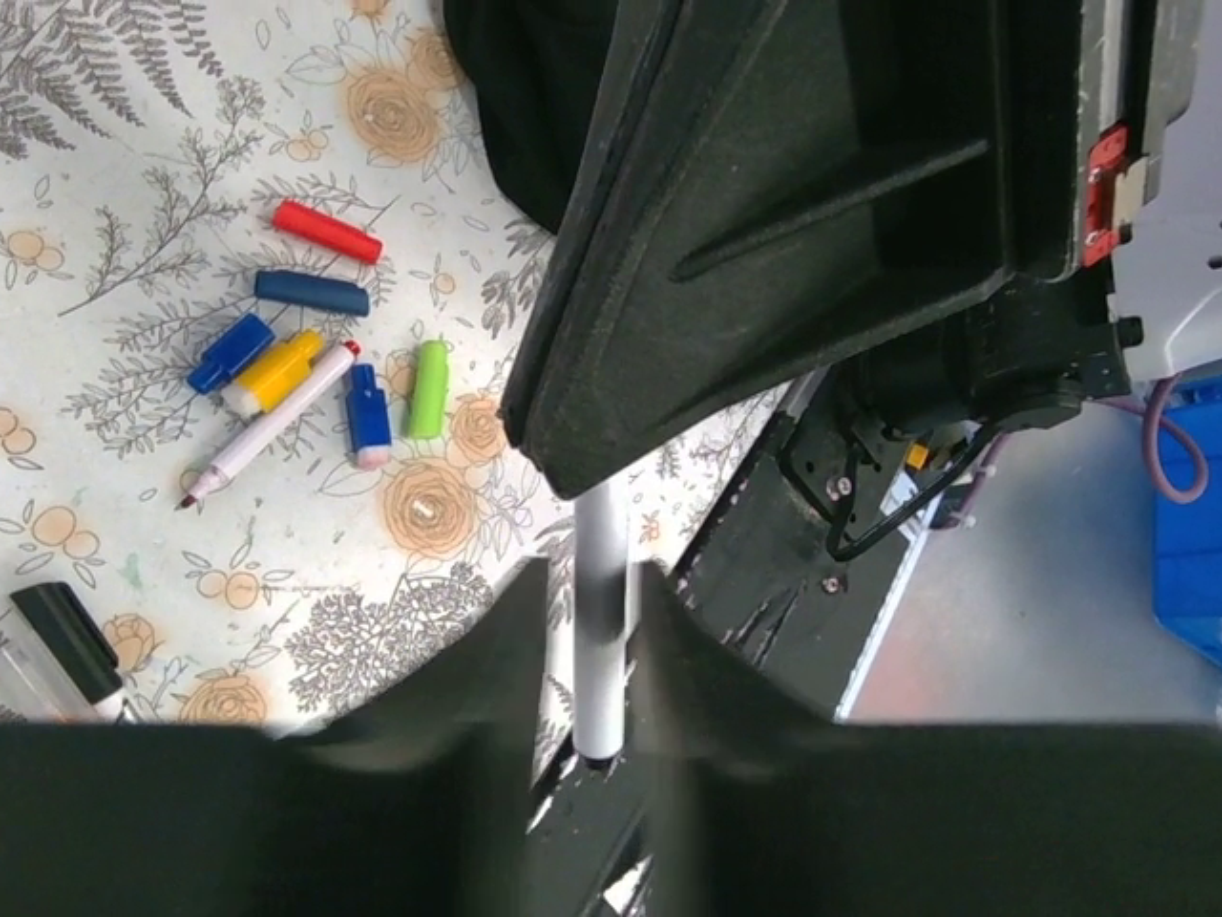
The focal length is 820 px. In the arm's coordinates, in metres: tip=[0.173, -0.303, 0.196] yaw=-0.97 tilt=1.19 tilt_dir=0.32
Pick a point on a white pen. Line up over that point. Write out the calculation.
White pen: at (266, 428)
Going straight down, the gripper lands at: (308, 614)
Offset right in the image ~ -0.022 m
Offset up in the image ~ 0.065 m
Image right, in the arm's axes = (cos(yaw), sin(yaw)) = (cos(-0.97), sin(-0.97)) = (0.565, -0.825)
Image up, in the arm's axes = (-sin(yaw), cos(yaw)) = (0.825, 0.565)
Move = offset right * image right + offset up * image up = -0.022 * (0.565, -0.825) + 0.065 * (0.825, 0.565) = (0.041, 0.055) m
Target = tip + move = (0.173, -0.303) + (0.041, 0.055) = (0.214, -0.248) m
Length of the move = sqrt(0.041**2 + 0.055**2) = 0.069 m
Lined up to begin with (within 0.02 m)? 0.069 >= 0.02, so no
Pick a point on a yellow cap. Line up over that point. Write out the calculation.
Yellow cap: at (277, 373)
Going straight down, the gripper lands at: (308, 614)
Offset right in the image ~ -0.022 m
Offset up in the image ~ 0.084 m
Image right, in the arm's axes = (cos(yaw), sin(yaw)) = (cos(-0.97), sin(-0.97)) = (0.565, -0.825)
Image up, in the arm's axes = (-sin(yaw), cos(yaw)) = (0.825, 0.565)
Move = offset right * image right + offset up * image up = -0.022 * (0.565, -0.825) + 0.084 * (0.825, 0.565) = (0.057, 0.066) m
Target = tip + move = (0.173, -0.303) + (0.057, 0.066) = (0.230, -0.237) m
Length of the move = sqrt(0.057**2 + 0.066**2) = 0.087 m
Lined up to begin with (within 0.02 m)? 0.087 >= 0.02, so no
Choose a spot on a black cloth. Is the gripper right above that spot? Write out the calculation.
Black cloth: at (531, 42)
Going straight down, the gripper lands at: (308, 614)
Offset right in the image ~ 0.065 m
Offset up in the image ~ 0.250 m
Image right, in the arm's axes = (cos(yaw), sin(yaw)) = (cos(-0.97), sin(-0.97)) = (0.565, -0.825)
Image up, in the arm's axes = (-sin(yaw), cos(yaw)) = (0.825, 0.565)
Move = offset right * image right + offset up * image up = 0.065 * (0.565, -0.825) + 0.250 * (0.825, 0.565) = (0.243, 0.088) m
Target = tip + move = (0.173, -0.303) + (0.243, 0.088) = (0.416, -0.215) m
Length of the move = sqrt(0.243**2 + 0.088**2) = 0.258 m
Lined up (within 0.02 m)? 0.258 >= 0.02, so no
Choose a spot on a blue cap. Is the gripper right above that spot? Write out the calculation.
Blue cap: at (233, 352)
Going straight down, the gripper lands at: (308, 614)
Offset right in the image ~ -0.037 m
Offset up in the image ~ 0.090 m
Image right, in the arm's axes = (cos(yaw), sin(yaw)) = (cos(-0.97), sin(-0.97)) = (0.565, -0.825)
Image up, in the arm's axes = (-sin(yaw), cos(yaw)) = (0.825, 0.565)
Move = offset right * image right + offset up * image up = -0.037 * (0.565, -0.825) + 0.090 * (0.825, 0.565) = (0.053, 0.081) m
Target = tip + move = (0.173, -0.303) + (0.053, 0.081) = (0.226, -0.222) m
Length of the move = sqrt(0.053**2 + 0.081**2) = 0.097 m
Lined up (within 0.02 m)? 0.097 >= 0.02, so no
